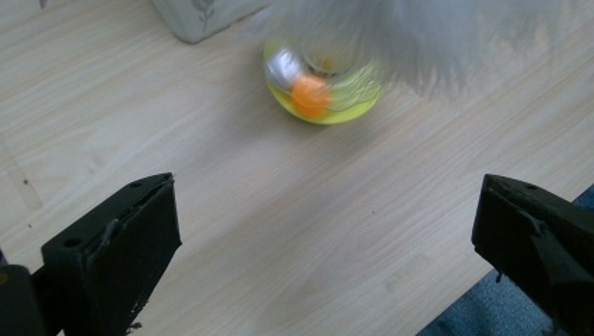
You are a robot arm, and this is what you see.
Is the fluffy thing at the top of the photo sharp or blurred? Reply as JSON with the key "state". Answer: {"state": "blurred"}
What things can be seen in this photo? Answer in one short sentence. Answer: A fluffy white thing, a round yellow-green plastic object with an orange ball, part of a pale grey object and two black gripper fingers are seen over a light wooden surface, with some blue fabric at the corner.
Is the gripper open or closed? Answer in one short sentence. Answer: The gripper is open.
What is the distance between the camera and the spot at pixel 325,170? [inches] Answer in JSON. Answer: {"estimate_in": 9.3}
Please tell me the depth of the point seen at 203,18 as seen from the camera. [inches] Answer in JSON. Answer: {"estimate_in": 8.9}
